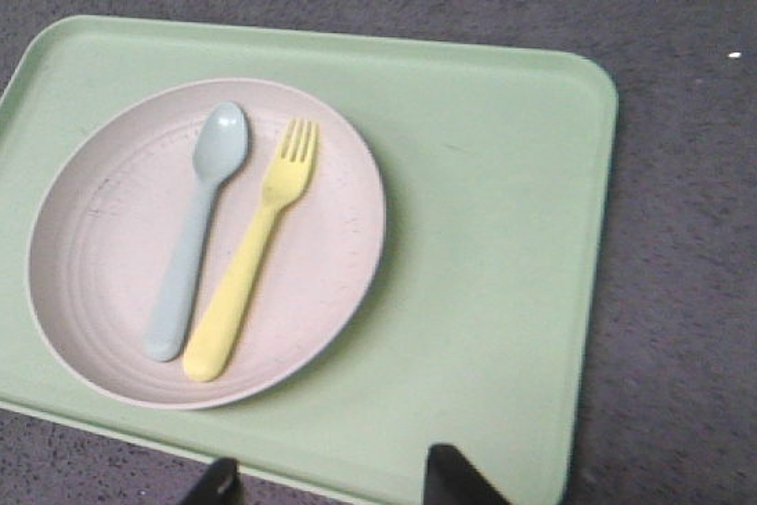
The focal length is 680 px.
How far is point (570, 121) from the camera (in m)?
0.381
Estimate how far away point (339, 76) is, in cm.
42.7
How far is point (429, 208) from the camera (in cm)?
37.7
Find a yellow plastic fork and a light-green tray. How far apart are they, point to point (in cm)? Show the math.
Yellow plastic fork: pixel (209, 349), depth: about 35.2 cm
Light-green tray: pixel (489, 139), depth: about 38.7 cm
Gap across the image: about 19.2 cm
Depth gap = 38.7 - 35.2 = 3.5 cm
Straight-line distance = sqrt(gap across the image^2 + depth gap^2) = sqrt(19.2^2 + 3.5^2) = 19.5 cm
